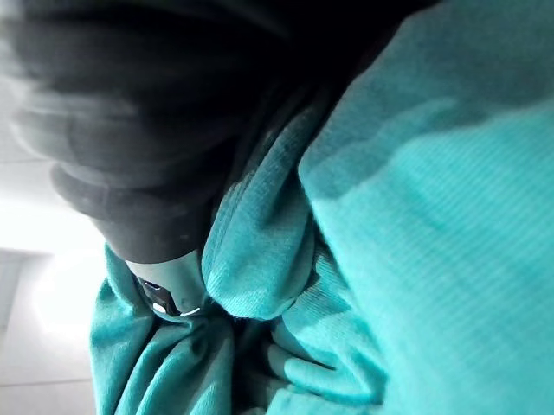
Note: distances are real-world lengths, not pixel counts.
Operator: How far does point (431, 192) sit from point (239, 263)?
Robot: I'd say 50mm.
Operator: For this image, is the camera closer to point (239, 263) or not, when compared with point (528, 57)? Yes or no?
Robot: No.
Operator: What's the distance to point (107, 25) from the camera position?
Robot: 43mm, roughly.
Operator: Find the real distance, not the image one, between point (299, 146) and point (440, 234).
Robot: Close to 41mm.
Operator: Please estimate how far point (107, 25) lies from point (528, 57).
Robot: 64mm or so.
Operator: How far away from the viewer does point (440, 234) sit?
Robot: Roughly 65mm.
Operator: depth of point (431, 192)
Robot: Roughly 64mm from the viewpoint.
